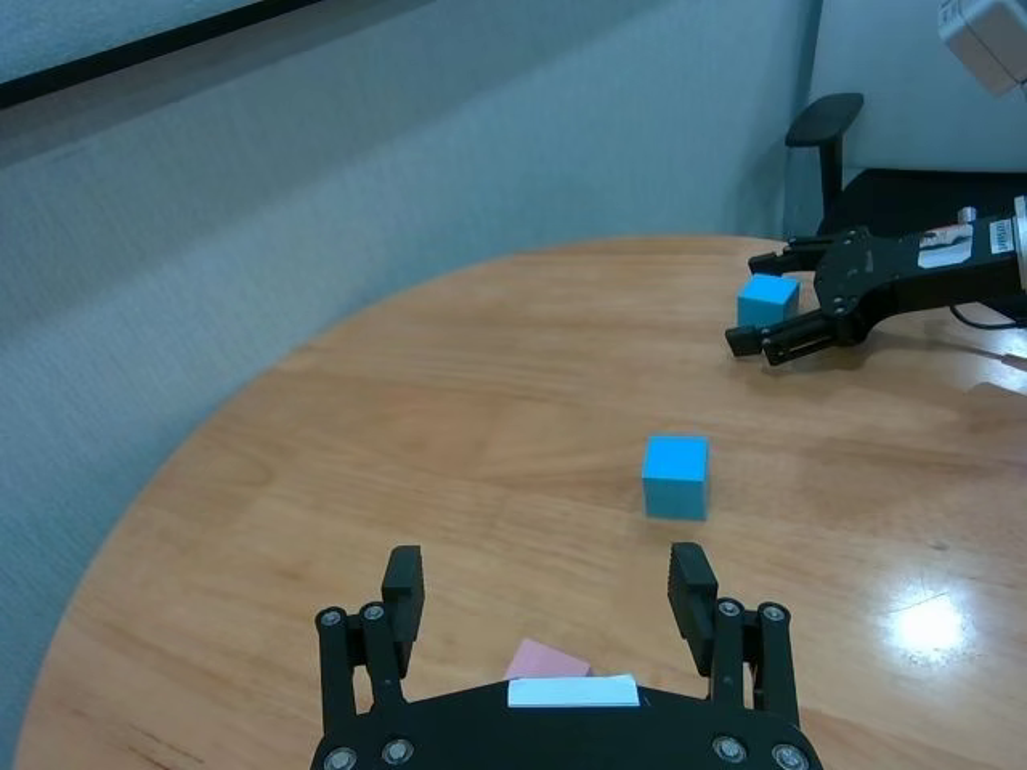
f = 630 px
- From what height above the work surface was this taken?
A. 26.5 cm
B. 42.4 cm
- A.
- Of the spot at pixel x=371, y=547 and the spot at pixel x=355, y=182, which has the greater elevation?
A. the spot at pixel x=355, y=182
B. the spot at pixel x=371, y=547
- A.
